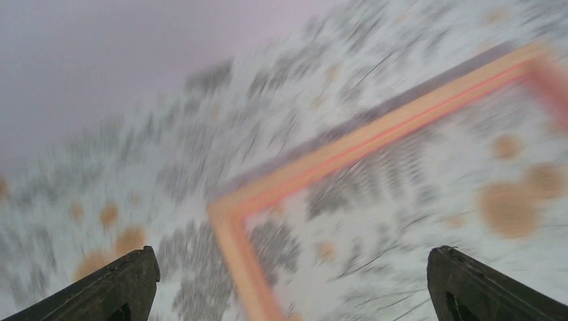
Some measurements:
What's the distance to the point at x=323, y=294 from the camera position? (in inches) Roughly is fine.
Depth: 9in.
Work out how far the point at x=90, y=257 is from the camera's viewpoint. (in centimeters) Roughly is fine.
Roughly 27cm.
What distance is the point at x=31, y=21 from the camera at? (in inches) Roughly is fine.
Around 8in.
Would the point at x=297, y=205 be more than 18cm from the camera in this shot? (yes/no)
Yes.
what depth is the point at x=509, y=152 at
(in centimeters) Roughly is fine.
It's about 25cm away.
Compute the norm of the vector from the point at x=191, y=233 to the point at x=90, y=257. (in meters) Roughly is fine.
0.10m
